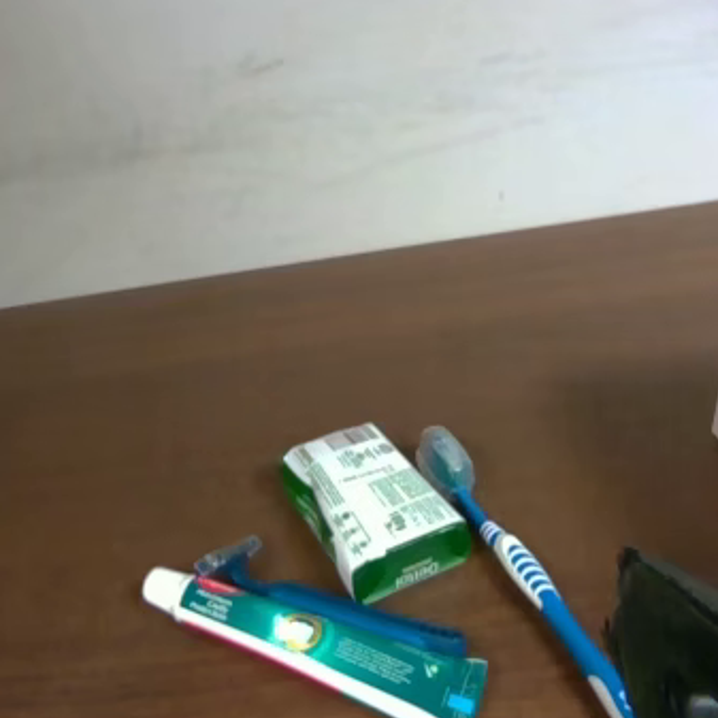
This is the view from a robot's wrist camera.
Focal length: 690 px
Horizontally, the blue-white toothbrush is offset from the gripper to the right.
Looking down the gripper's axis, the fingertips are behind the blue-white toothbrush by two hundred fourteen millimetres.
